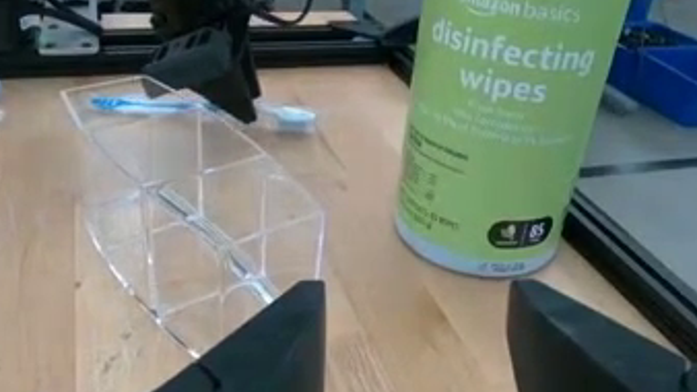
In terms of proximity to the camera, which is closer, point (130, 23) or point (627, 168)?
point (130, 23)

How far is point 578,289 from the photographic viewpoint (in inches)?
15.38

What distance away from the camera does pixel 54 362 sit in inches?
12.20

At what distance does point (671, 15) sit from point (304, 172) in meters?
4.471

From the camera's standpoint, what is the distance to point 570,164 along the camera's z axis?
1.190 feet

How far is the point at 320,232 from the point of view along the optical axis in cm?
41.3

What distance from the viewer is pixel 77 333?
327 millimetres

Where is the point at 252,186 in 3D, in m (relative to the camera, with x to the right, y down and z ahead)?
(-0.066, -0.006, 0.461)

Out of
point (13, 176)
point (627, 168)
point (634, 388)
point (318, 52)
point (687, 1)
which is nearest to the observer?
point (634, 388)

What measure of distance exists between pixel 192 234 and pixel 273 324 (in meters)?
0.332

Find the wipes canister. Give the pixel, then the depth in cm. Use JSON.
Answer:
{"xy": [518, 62], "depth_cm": 32.2}

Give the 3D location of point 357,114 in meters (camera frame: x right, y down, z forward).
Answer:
(0.008, -0.071, 0.580)

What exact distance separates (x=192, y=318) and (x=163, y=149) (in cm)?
19.1

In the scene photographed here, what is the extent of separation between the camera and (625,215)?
2151 millimetres

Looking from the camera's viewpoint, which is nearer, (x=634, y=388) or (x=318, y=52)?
(x=634, y=388)

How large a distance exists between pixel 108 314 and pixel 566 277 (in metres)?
0.261

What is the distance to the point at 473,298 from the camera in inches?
14.82

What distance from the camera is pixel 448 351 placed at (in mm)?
337
